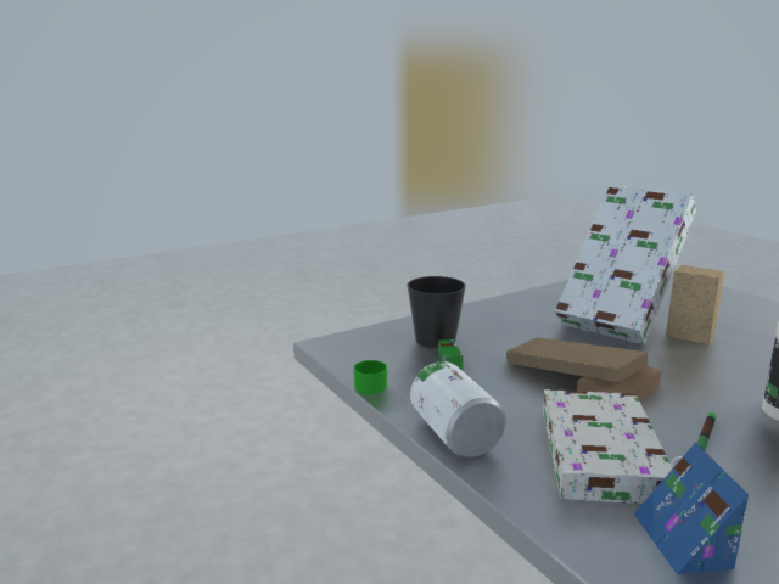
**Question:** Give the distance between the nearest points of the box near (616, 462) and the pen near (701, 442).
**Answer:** 4 cm

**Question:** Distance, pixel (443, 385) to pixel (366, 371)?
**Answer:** 19 cm

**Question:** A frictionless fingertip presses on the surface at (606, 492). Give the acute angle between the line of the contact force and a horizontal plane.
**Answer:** 0 deg

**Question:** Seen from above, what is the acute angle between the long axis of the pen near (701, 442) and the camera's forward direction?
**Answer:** 32 deg

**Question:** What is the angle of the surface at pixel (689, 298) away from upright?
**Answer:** 0 deg

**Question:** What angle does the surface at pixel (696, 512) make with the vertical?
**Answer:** 35 deg

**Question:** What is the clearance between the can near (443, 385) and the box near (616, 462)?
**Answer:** 5 cm

